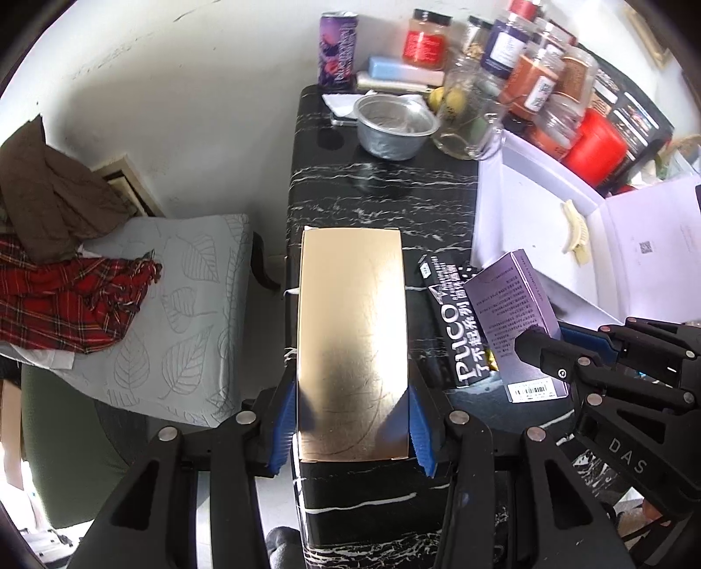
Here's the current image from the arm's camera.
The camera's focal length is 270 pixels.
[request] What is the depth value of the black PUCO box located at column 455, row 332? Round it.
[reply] approx. 20 cm
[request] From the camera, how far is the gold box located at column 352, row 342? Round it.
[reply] approx. 10 cm
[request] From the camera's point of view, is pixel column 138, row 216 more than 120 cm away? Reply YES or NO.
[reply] NO
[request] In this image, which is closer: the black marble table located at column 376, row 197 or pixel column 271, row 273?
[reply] the black marble table located at column 376, row 197
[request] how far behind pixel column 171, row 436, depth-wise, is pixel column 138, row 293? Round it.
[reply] approx. 41 cm
